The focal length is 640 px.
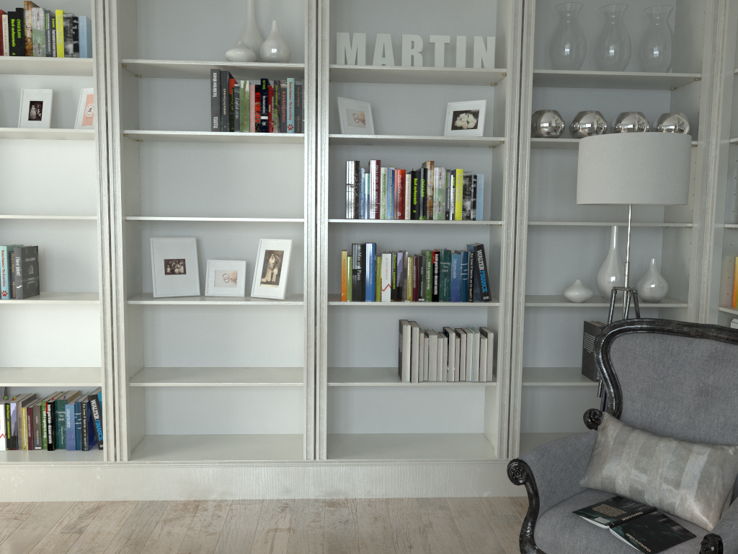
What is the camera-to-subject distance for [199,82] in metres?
3.34

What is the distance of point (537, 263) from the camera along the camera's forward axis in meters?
3.53

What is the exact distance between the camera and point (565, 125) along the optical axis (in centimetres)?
346

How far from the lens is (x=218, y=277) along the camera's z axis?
131 inches

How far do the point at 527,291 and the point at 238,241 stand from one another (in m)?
1.61

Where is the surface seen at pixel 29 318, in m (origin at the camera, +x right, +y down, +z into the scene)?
(-1.82, 0.22, 3.41)

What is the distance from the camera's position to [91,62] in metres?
3.00

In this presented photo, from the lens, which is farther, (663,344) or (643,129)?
(643,129)

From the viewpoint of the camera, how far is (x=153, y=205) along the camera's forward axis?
339 cm

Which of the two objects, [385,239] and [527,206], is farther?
[385,239]

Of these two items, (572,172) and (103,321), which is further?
(572,172)

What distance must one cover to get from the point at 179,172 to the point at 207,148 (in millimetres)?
190

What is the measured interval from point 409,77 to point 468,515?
217 centimetres

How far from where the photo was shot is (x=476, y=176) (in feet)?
10.4

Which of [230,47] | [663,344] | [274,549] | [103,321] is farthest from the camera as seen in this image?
[230,47]

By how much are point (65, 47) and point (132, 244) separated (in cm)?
100

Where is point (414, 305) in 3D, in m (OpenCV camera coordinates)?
(0.22, 0.14, 3.18)

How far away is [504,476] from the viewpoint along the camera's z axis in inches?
127

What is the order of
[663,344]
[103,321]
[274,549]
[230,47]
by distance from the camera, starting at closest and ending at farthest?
[663,344] < [274,549] < [103,321] < [230,47]

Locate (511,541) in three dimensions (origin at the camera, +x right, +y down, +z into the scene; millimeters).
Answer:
(623, 1156, 2797)

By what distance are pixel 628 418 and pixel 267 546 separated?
5.17 ft

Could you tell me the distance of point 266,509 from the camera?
307cm

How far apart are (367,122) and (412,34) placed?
476mm
